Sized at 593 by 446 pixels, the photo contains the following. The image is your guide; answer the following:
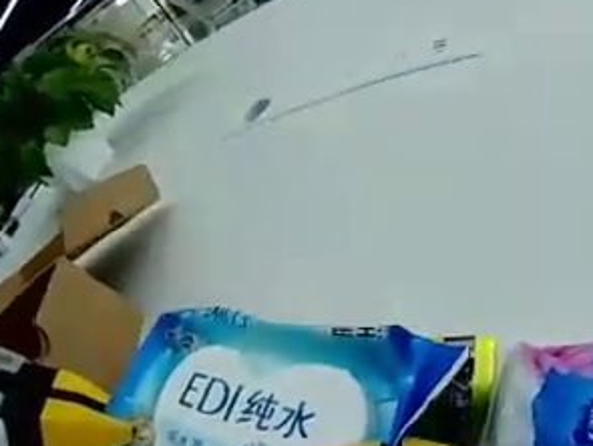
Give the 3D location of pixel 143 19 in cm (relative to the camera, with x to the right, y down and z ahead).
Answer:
(-234.8, -293.1, 538.8)

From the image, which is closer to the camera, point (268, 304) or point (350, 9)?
point (268, 304)

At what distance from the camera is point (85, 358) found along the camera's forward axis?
0.261 metres

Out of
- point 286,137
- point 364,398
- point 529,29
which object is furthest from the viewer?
point 286,137

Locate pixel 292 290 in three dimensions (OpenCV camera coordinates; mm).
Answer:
(-3, 40, 251)

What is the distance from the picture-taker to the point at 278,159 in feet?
1.191

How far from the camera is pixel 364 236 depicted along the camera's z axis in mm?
244

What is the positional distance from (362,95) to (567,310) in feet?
0.858

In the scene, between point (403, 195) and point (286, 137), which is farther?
point (286, 137)

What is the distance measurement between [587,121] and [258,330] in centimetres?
21.5

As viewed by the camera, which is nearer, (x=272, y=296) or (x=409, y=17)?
(x=272, y=296)

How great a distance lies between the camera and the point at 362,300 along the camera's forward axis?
0.216 metres

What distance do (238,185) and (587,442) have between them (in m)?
0.333

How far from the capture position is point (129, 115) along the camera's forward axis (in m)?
0.948

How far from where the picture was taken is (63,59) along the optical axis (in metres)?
0.611

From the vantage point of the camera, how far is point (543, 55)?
0.855 ft

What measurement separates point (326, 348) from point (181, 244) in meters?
0.246

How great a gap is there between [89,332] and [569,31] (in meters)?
0.432

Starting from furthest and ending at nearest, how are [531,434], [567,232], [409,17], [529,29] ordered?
[409,17] > [529,29] > [567,232] > [531,434]

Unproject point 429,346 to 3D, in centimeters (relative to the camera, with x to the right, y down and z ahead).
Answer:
(4.3, 4.1, 13.0)

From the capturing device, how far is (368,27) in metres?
0.463

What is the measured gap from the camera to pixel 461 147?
24.6 centimetres

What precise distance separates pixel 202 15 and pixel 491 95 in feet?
18.876
